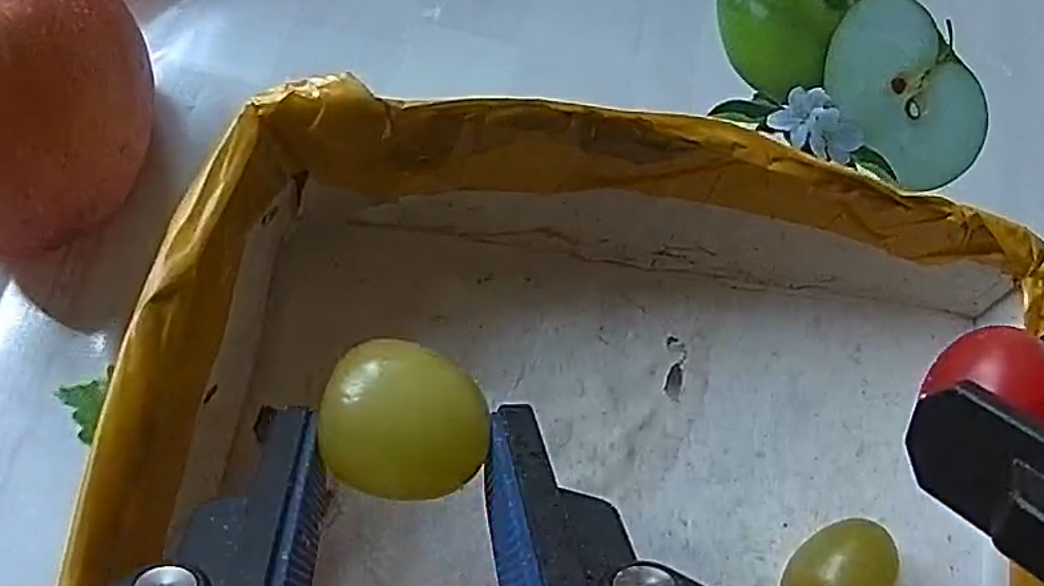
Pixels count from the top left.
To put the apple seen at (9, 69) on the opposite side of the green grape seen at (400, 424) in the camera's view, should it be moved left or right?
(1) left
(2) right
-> (2) right
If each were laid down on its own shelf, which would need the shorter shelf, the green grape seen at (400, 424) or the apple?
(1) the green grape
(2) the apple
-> (1) the green grape
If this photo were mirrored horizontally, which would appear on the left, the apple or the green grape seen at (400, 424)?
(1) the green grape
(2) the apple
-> (1) the green grape
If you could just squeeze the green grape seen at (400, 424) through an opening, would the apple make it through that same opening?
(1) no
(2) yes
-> (1) no
